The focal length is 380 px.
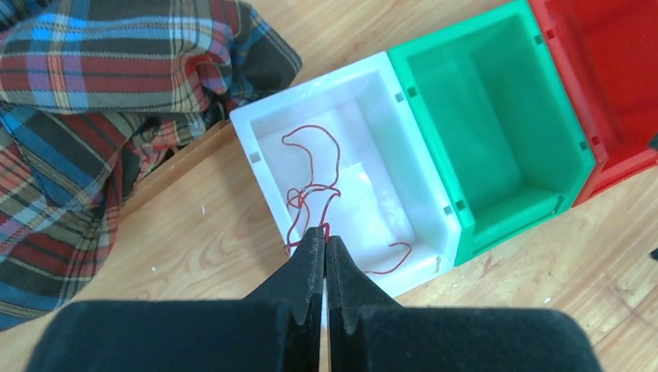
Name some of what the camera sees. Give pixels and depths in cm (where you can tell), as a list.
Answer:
- white bin (309,86): 26.7 cm
- red cable (315,187)

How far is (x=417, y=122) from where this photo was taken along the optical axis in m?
0.277

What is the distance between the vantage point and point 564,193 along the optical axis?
0.321 meters

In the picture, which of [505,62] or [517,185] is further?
[517,185]

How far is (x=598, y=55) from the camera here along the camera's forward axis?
0.375 m

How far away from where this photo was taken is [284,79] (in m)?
0.271

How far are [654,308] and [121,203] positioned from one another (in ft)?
1.644

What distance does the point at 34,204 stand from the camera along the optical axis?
19.0cm

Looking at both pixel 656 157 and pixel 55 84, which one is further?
pixel 656 157

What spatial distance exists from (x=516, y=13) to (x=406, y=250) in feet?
0.696

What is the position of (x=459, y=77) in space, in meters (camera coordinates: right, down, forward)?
(0.125, -0.103, 0.364)

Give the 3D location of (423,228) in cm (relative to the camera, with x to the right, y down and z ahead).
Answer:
(8.0, 3.6, 32.2)

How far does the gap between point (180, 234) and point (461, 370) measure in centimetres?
32.6

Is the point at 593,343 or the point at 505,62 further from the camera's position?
the point at 593,343

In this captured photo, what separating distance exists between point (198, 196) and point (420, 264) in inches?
7.71

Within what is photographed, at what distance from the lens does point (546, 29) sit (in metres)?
0.292

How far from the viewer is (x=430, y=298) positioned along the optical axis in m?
0.352

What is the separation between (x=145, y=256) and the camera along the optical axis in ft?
1.050
